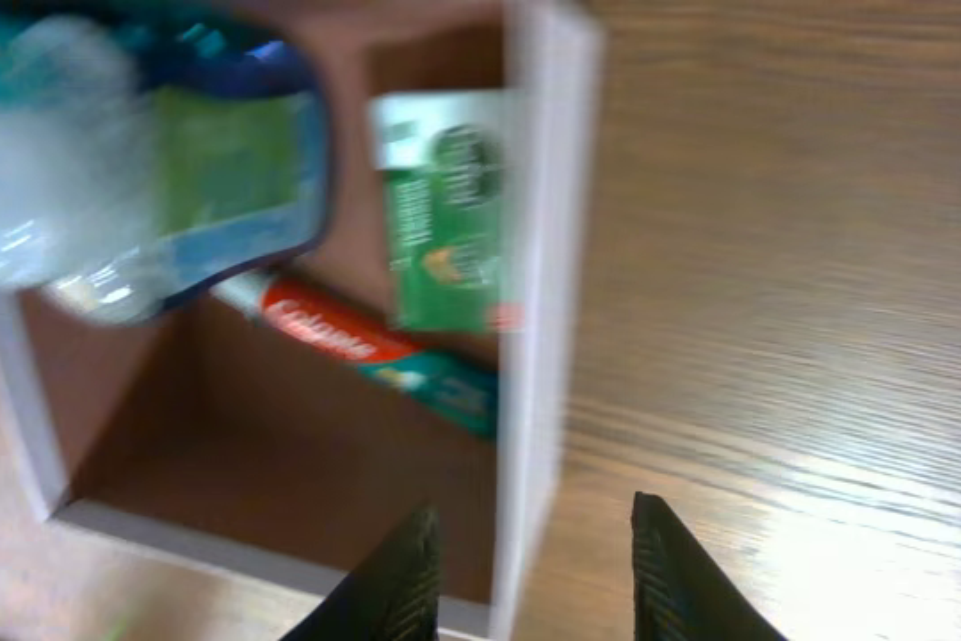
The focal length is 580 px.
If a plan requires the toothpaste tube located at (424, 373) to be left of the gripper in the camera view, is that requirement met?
yes

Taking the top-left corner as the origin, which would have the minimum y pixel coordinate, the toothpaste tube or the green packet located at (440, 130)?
the green packet

